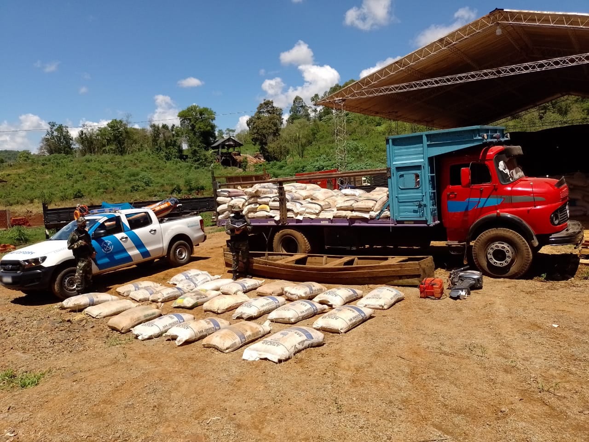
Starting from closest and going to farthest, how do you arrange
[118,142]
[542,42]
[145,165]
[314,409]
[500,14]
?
[314,409] → [500,14] → [542,42] → [145,165] → [118,142]

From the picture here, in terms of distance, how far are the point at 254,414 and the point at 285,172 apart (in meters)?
40.3

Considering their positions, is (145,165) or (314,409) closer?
(314,409)

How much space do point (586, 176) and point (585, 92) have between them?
352 inches

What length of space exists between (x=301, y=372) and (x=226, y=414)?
3.39 feet

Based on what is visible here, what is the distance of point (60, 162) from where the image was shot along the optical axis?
50.1 metres

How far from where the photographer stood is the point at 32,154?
63719mm

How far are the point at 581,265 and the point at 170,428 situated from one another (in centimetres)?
815

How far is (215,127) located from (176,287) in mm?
61208

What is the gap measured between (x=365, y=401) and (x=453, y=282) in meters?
4.16

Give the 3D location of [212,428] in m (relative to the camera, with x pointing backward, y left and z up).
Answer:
(-3.56, 0.71, -1.79)

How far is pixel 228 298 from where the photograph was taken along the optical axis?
706cm

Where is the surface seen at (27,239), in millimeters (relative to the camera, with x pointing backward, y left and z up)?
(-18516, 11922, -832)

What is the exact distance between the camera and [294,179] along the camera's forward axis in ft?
32.3

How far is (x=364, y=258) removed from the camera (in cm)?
892

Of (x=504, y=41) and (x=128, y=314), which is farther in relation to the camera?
(x=504, y=41)

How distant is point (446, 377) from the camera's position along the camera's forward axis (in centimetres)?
425

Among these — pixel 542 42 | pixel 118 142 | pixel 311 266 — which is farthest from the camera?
pixel 118 142

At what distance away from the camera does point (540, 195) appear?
7.36 m

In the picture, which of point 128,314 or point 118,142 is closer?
point 128,314

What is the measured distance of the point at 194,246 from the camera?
11.7 meters

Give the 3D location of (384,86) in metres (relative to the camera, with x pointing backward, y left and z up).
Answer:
(-18.09, -3.94, 5.87)

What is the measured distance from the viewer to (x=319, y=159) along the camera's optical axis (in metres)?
43.3
